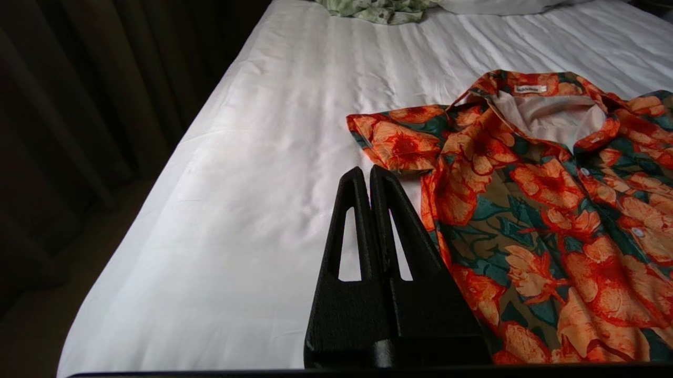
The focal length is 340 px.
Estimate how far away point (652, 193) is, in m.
0.421
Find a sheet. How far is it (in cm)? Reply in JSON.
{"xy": [197, 303], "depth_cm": 28.3}
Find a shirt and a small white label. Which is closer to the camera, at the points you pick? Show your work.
Shirt: pixel (540, 159), depth ≈ 50.2 cm
Small white label: pixel (522, 88), depth ≈ 65.8 cm
Depths: 50.2 < 65.8
Answer: shirt
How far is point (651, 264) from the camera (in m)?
0.351
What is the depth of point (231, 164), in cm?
43.3
